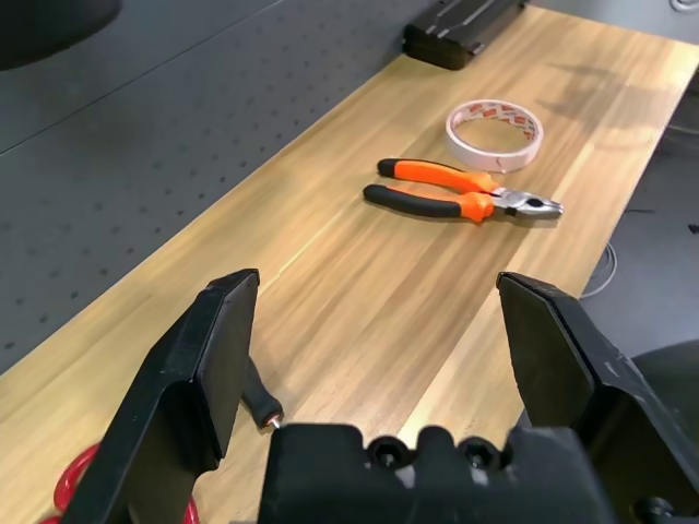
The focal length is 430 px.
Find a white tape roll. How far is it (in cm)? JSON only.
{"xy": [494, 109], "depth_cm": 42.7}
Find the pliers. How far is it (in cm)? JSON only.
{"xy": [482, 197], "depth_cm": 33.9}
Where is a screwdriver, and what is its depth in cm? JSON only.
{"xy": [265, 409], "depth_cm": 25.6}
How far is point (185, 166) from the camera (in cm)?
33.4
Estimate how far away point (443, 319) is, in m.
0.296
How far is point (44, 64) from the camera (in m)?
0.229
